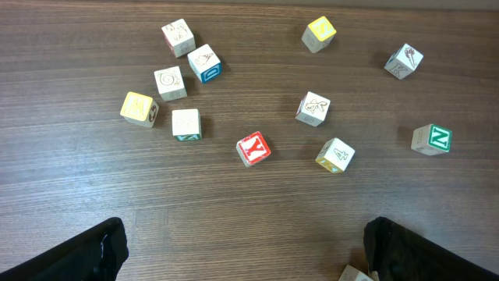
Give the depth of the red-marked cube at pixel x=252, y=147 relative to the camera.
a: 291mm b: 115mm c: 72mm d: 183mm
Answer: a
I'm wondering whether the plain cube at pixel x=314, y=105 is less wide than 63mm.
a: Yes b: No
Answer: a
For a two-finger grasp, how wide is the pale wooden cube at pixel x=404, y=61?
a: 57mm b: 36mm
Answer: b
